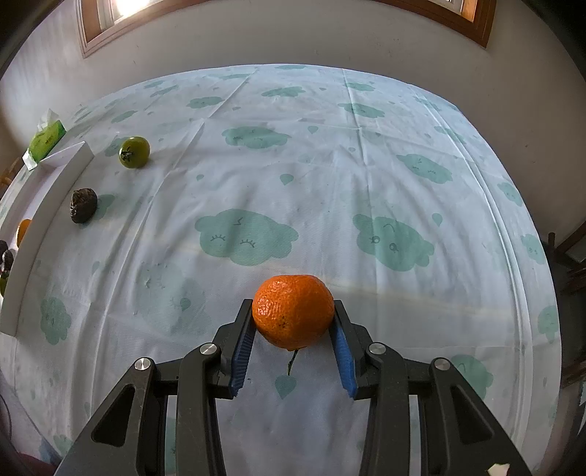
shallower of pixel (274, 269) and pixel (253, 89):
Pixel (274, 269)
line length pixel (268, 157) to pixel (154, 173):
11.7 centimetres
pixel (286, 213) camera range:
16.2 centimetres
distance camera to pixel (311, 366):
11.1 centimetres
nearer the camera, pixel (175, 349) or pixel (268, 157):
Pixel (175, 349)
